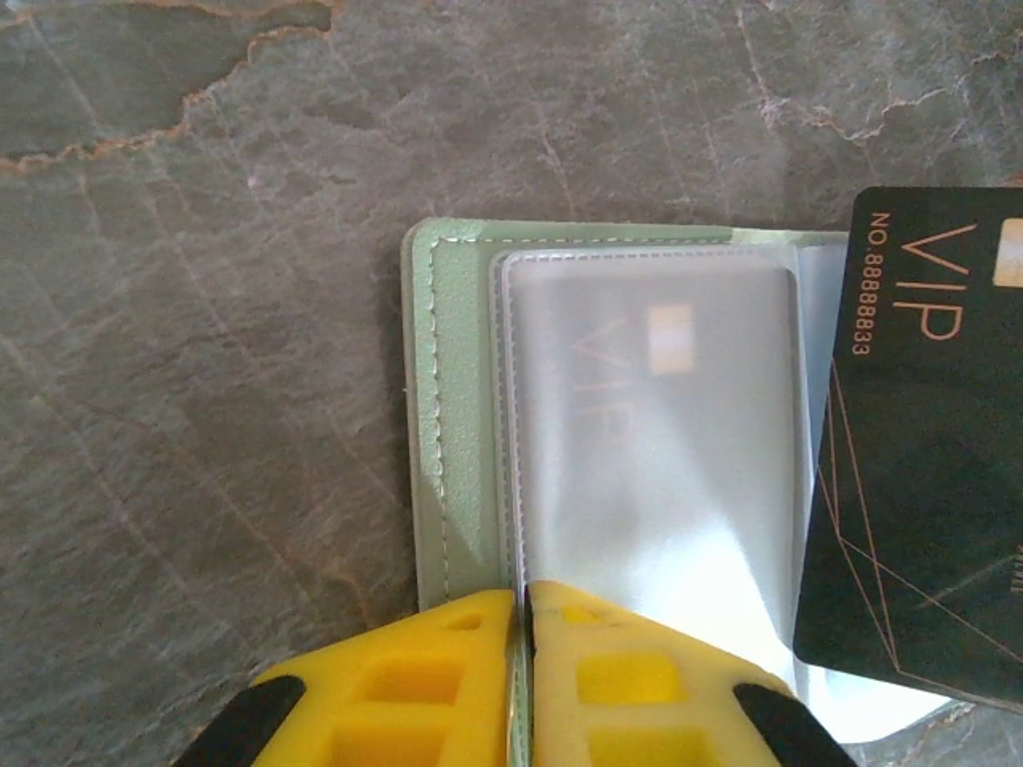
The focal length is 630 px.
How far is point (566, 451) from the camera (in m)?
0.097
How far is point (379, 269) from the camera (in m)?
0.092
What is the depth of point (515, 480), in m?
0.095
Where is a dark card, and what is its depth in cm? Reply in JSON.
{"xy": [911, 600], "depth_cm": 10.2}
